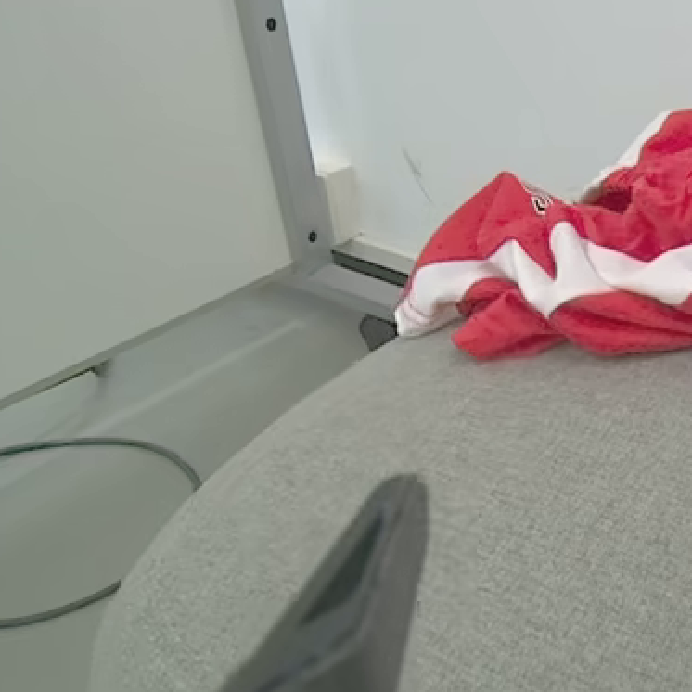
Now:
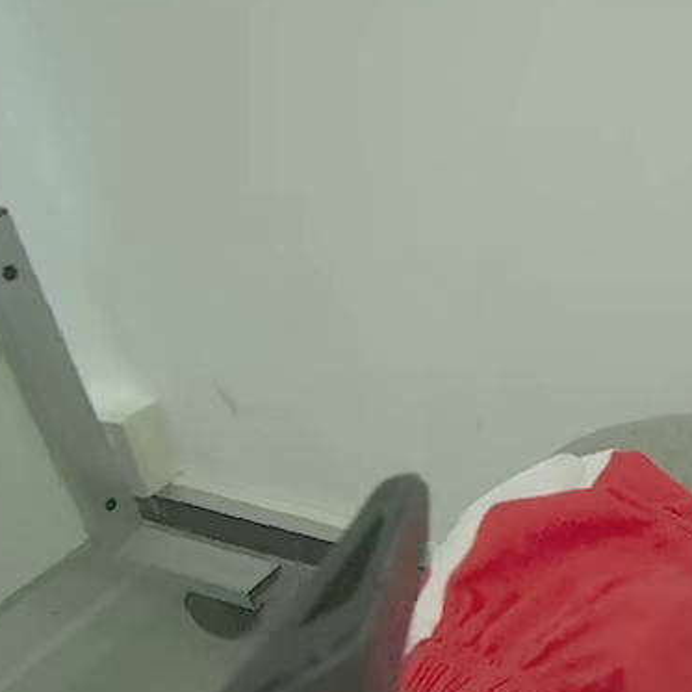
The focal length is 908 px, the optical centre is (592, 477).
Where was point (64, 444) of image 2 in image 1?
[284, 175]
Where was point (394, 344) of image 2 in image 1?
[570, 108]
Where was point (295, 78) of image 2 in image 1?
out of view
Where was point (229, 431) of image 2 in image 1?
[417, 183]
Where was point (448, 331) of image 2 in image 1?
[617, 98]
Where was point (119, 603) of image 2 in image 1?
[302, 326]
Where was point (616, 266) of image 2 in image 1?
out of view
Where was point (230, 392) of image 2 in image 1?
[425, 147]
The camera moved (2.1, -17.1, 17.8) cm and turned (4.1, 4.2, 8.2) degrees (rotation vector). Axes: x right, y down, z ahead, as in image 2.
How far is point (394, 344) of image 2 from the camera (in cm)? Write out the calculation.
Same point in image 1: (570, 108)
Lens distortion: small
Corrected for the turn = (570, 108) rotated by (-4.1, -4.2, -8.2) degrees = (458, 191)
Parallax in y = 191 - 344 = -153 px
Pixels from centre = 191 - 477 = -286 px
Depth = (focal length * move down - pixels from centre * move ahead) / parallax = (908 * (-17.1) - (-286) * 17.8) / (-153) = (-15526.8 - (-5090.8)) / (-153) = -10436 / (-153) = 68.2 cm
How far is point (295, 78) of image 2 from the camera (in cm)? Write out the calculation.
Same point in image 1: out of view, so can't triangulate
Estimated depth: about 60.4 cm
